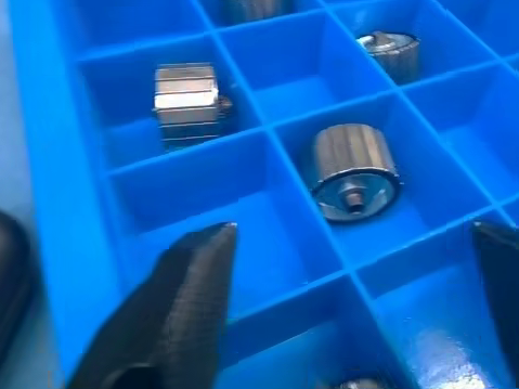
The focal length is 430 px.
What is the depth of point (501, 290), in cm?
8.8
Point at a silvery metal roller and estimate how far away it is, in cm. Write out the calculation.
Pixel: (352, 178)
Opposite edges: (332, 127), (367, 217)
Size in the image = sqrt((367 - 332)**2 + (217 - 127)**2) = 97 px
True size ~ 3.4 cm
Depth = focal length * true size / size in the image = 430 * 3.4 / 97 = 15.1 cm
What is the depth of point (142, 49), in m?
0.155
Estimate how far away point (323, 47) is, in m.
0.189
